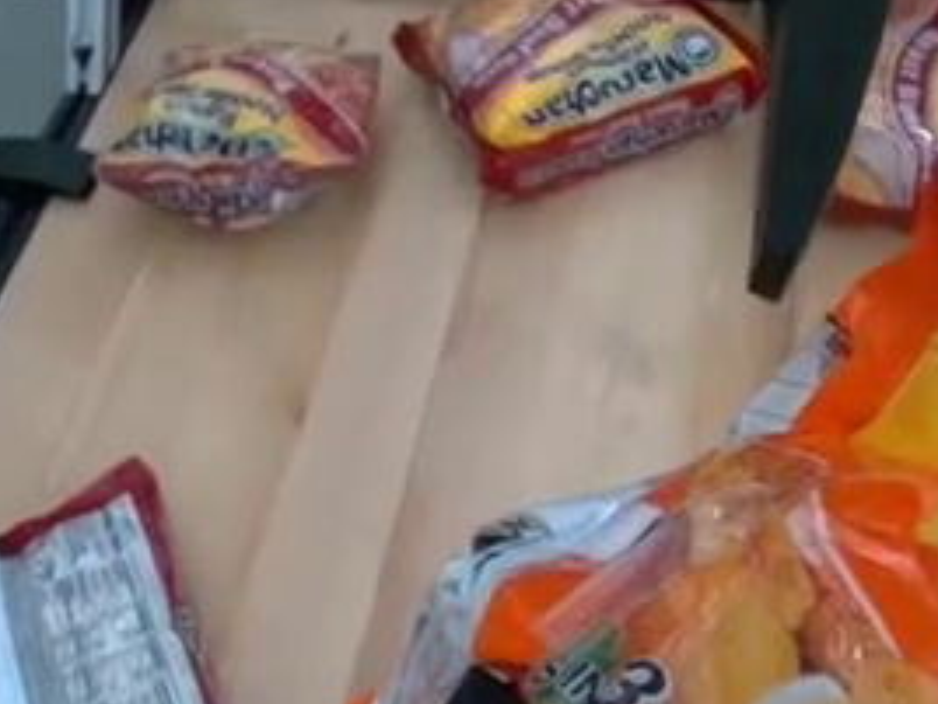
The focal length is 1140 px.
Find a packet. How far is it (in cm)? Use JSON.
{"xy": [250, 124], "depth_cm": 46.7}
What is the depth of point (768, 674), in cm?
9.3
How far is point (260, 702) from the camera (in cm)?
39.1
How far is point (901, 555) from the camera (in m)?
0.100
